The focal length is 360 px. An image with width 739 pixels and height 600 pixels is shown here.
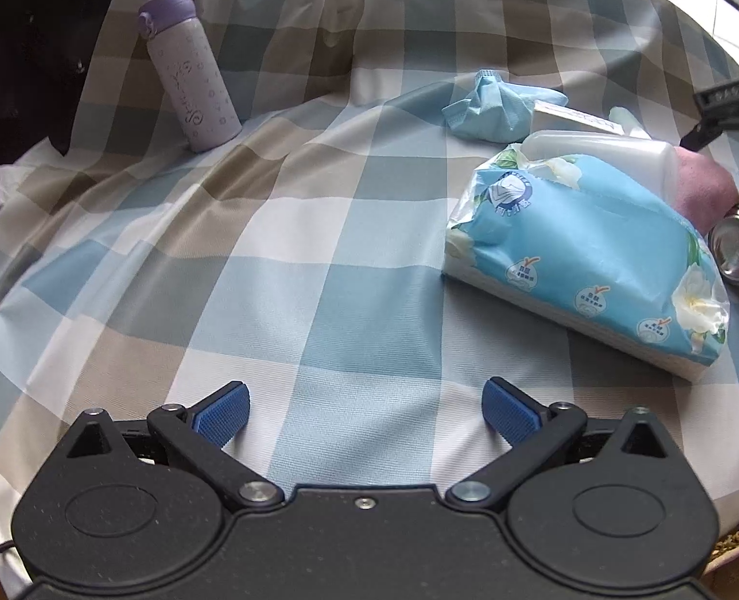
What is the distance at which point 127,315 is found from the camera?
0.573 ft

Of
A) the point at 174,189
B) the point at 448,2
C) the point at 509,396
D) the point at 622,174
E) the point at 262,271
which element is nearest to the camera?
the point at 509,396

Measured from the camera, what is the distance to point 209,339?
16.7cm

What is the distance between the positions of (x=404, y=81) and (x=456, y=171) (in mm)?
182

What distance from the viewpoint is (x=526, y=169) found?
159mm

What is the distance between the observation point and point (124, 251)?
0.21 metres

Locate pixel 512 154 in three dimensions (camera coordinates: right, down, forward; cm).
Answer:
(8.1, -8.2, 18.1)

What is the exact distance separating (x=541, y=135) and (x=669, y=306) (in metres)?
0.14

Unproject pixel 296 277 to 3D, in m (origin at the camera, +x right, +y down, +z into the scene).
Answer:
(-0.039, -0.012, 0.190)

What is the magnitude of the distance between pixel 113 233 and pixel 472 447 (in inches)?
11.03

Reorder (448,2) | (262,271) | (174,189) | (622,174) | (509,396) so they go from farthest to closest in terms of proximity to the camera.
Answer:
(448,2)
(174,189)
(262,271)
(622,174)
(509,396)

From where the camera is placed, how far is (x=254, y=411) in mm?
144

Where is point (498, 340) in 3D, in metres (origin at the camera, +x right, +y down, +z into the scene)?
(0.059, 0.018, 0.156)

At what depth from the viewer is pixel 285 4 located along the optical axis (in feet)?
1.04

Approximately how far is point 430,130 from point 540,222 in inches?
7.52

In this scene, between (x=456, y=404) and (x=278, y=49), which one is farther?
(x=278, y=49)

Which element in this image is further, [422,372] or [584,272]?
[422,372]

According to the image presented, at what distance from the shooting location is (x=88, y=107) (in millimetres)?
299

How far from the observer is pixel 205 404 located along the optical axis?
0.10 metres

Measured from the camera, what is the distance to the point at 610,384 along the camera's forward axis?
135 mm

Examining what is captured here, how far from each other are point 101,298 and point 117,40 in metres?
0.35

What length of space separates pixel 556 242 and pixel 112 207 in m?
0.35

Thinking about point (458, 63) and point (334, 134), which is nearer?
point (334, 134)
